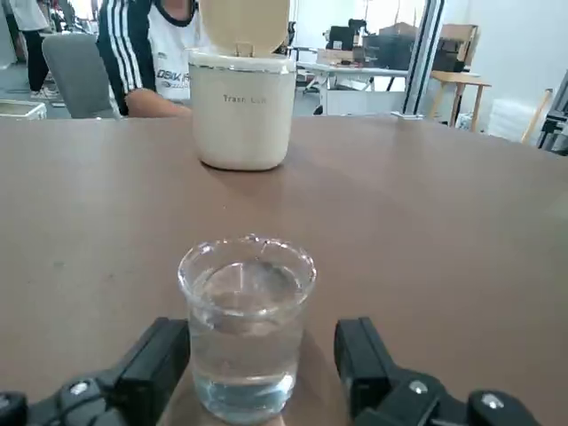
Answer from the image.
When the surface at (403,159) and the surface at (177,256) are compared by camera distance, the farther is the surface at (403,159).
The distance from the camera to the surface at (429,338) comes out to 8 inches.
Comparing the surface at (488,36) and the surface at (254,325), the smaller distance from the camera belongs to the surface at (254,325).
Measured from the camera, the closer of the surface at (314,326) and the surface at (154,185) is the surface at (314,326).
The estimated distance from the surface at (314,326) to the surface at (254,325) is 4 inches.
